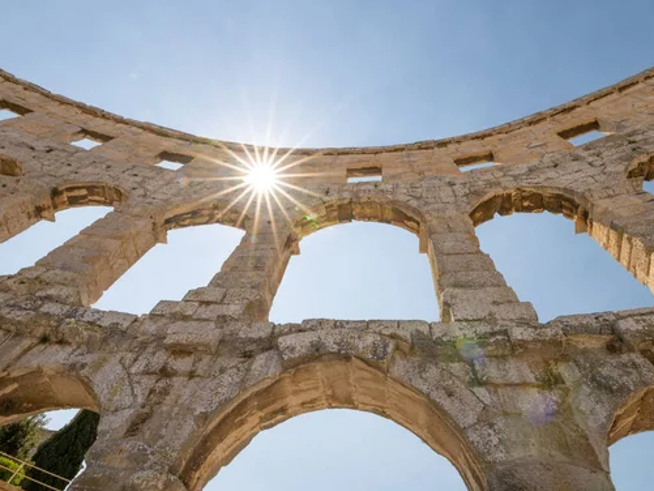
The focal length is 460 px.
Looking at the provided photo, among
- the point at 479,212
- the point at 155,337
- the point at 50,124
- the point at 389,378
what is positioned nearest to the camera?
the point at 389,378

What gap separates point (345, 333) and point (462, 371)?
1.05 m

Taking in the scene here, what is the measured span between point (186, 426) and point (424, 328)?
7.24 feet

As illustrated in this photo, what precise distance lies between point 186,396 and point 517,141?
29.5 ft

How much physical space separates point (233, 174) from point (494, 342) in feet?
24.3

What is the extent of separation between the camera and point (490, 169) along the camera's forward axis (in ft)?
28.2

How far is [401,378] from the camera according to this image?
3815 millimetres

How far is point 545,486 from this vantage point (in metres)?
2.97

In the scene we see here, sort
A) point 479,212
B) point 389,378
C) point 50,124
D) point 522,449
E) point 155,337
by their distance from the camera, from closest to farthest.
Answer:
point 522,449
point 389,378
point 155,337
point 479,212
point 50,124

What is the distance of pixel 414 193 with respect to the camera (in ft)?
26.8

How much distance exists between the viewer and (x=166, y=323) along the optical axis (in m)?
4.75

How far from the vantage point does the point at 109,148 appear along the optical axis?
10.4 m

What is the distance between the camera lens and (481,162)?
33.1ft

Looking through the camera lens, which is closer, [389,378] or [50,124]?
[389,378]

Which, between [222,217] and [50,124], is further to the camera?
[50,124]

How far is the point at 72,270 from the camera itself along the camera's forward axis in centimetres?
589

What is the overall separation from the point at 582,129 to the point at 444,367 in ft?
28.0

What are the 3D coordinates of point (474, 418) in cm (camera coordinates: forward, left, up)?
(344, -111, -130)

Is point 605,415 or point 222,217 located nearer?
point 605,415

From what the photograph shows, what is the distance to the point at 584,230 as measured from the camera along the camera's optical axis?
6.85 m

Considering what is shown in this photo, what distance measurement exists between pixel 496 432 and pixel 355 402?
1.38 meters

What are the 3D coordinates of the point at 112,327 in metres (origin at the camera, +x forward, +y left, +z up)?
(4.64, 2.11, -0.80)

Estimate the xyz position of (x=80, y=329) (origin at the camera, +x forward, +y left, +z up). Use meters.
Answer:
(4.55, 2.38, -0.81)
